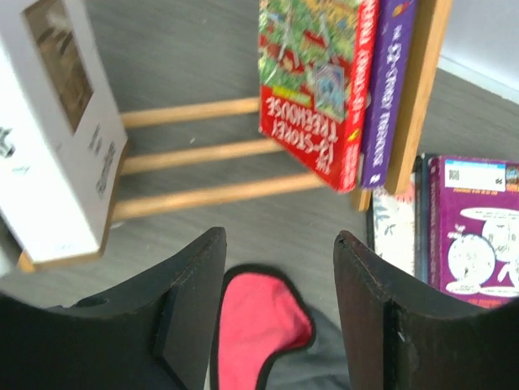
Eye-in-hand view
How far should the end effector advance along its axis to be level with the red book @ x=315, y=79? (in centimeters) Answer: 16.8 cm
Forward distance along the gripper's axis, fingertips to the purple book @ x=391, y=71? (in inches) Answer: 5.4 in
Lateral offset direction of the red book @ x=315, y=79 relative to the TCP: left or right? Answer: right
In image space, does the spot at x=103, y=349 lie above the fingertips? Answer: no
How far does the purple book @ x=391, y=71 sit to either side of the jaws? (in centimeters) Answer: 7.6 cm right
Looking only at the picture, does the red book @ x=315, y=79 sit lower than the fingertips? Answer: no
